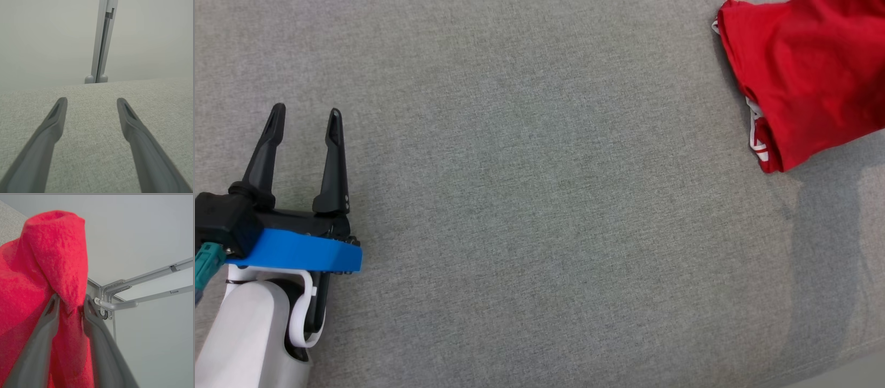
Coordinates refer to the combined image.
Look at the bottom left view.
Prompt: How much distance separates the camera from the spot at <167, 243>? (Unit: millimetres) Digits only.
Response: 642

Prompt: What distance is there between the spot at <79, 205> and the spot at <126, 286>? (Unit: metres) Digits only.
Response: 0.56

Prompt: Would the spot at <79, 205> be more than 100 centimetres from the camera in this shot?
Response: no

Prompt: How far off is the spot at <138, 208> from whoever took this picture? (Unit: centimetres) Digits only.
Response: 49

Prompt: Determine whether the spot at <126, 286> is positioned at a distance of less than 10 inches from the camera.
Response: no

